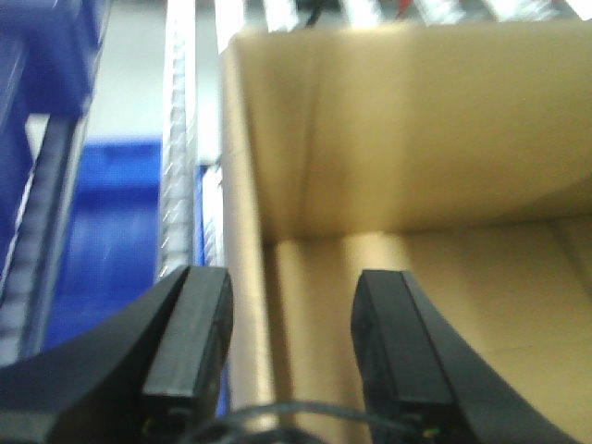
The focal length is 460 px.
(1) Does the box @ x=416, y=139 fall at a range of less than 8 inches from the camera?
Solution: no
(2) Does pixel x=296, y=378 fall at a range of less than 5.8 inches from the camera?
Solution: no
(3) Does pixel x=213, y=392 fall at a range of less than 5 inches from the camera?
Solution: yes
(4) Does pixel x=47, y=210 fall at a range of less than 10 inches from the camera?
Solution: no
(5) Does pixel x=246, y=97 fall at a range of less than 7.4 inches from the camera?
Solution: no
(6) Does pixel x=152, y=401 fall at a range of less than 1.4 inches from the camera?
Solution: no
